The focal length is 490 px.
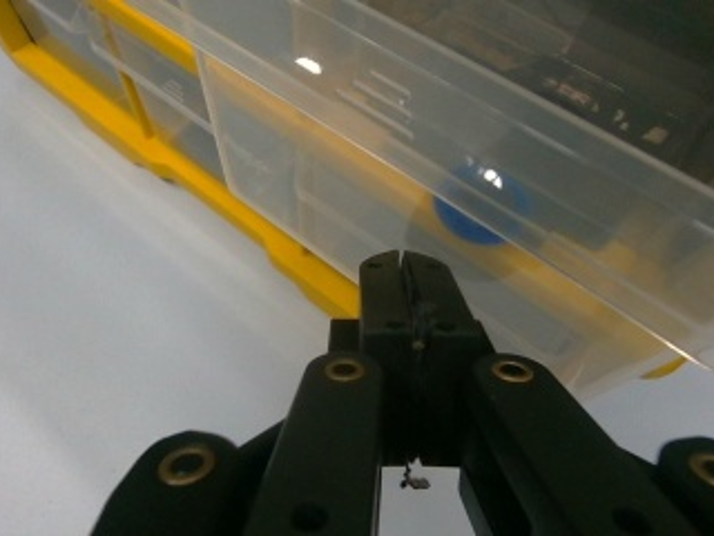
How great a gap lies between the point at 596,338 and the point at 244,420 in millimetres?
164

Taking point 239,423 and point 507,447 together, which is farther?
point 239,423

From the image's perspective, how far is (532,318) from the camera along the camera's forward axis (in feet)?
0.508

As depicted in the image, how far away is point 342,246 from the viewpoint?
0.643ft

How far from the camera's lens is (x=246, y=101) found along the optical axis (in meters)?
0.176

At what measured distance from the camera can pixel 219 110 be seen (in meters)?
0.189

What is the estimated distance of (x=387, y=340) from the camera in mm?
82

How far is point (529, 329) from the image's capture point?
158 mm

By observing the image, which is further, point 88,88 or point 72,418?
point 88,88

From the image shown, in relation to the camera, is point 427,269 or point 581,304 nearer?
point 427,269

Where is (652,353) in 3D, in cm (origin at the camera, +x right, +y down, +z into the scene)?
(8.0, 2.3, 13.2)

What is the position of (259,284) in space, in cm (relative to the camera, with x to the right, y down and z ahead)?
(-5.4, 0.9, 26.9)

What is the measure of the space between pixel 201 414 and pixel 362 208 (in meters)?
0.135

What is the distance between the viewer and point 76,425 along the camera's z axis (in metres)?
0.227

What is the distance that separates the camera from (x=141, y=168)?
30.1 centimetres

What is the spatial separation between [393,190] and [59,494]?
7.85 inches

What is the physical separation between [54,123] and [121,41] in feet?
0.465

